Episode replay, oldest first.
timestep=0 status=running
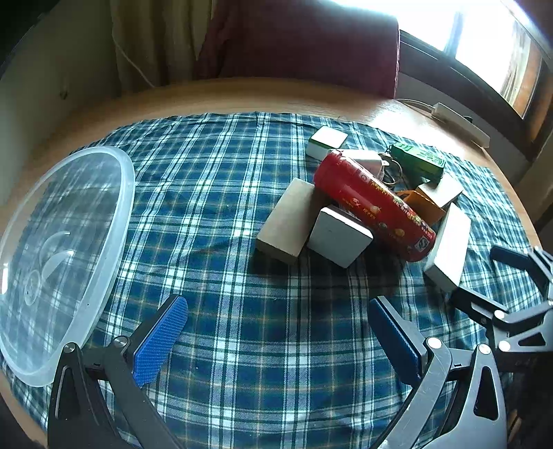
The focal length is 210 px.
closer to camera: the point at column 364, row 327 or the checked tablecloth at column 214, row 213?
point at column 364, row 327
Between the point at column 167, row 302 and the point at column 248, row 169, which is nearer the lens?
point at column 167, row 302
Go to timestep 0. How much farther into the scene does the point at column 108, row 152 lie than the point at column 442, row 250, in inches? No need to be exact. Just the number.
1
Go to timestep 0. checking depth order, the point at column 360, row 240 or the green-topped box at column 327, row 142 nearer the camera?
point at column 360, row 240
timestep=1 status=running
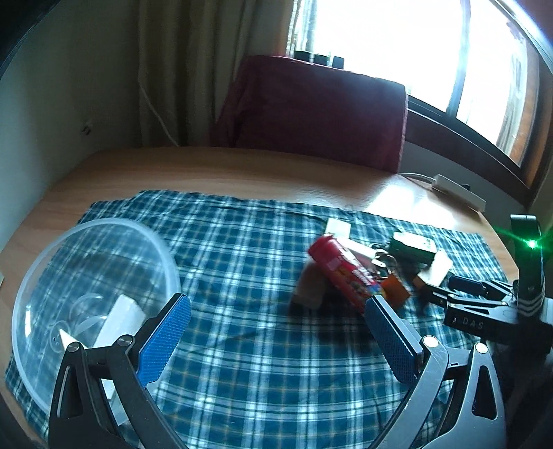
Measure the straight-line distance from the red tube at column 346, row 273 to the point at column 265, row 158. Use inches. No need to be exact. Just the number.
13
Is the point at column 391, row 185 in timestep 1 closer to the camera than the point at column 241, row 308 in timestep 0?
No.
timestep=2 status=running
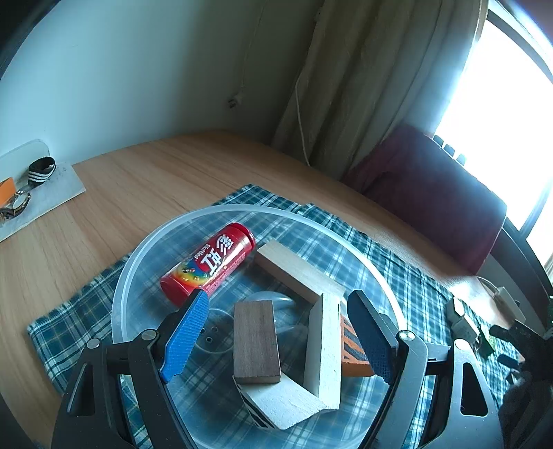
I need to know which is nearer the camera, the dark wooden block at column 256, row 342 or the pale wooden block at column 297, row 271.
dark wooden block
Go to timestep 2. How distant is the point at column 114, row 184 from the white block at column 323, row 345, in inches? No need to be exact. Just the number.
12
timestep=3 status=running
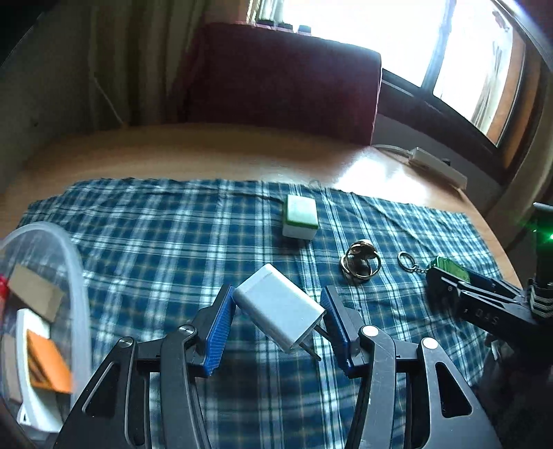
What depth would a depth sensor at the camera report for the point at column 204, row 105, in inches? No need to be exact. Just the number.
16
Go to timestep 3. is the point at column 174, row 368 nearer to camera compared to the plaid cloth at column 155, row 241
Yes.
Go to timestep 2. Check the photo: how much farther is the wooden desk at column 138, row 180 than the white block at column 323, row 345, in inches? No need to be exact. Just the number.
5
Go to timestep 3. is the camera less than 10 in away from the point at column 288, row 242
Yes.
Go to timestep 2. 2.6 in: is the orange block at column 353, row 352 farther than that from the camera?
Yes.
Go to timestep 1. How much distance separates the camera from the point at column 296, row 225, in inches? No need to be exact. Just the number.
11
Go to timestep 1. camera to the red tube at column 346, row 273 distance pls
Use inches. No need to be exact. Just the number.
7
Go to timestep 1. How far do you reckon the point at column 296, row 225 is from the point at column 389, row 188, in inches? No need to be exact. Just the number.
10
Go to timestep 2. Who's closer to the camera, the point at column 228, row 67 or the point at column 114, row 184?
point at column 114, row 184
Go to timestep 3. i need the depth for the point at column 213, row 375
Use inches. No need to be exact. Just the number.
4
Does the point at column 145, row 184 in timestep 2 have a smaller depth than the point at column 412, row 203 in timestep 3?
Yes.
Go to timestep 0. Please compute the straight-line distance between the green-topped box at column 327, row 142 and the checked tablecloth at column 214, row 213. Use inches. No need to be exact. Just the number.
5
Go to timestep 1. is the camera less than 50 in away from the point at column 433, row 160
Yes.
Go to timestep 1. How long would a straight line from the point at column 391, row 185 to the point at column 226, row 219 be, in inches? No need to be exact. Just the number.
14
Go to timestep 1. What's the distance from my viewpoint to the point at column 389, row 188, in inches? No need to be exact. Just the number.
16
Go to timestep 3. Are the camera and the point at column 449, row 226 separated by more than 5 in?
Yes.
